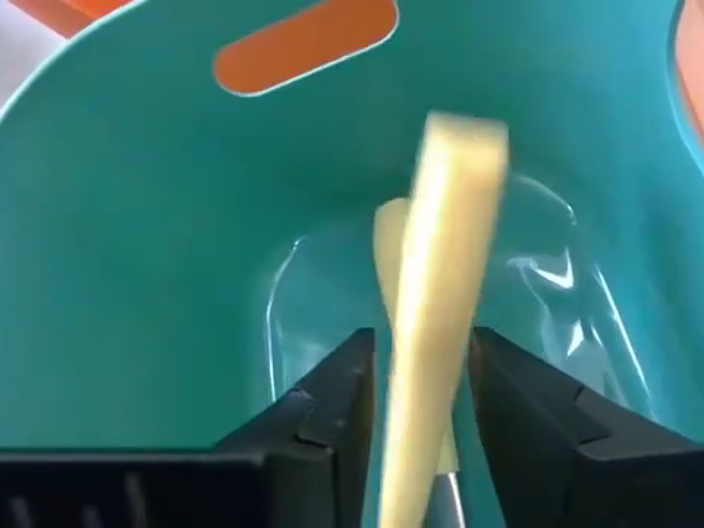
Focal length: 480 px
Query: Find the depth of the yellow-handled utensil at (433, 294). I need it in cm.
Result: About 9.9 centimeters.
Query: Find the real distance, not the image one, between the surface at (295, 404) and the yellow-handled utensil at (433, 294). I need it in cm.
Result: About 4.1 centimeters.
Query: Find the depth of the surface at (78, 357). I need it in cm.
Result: About 15.1 centimeters.
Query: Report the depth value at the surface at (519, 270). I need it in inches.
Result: About 6.7 inches.
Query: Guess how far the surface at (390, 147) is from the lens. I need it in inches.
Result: About 6.9 inches.
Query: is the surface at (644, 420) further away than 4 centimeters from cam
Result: Yes.
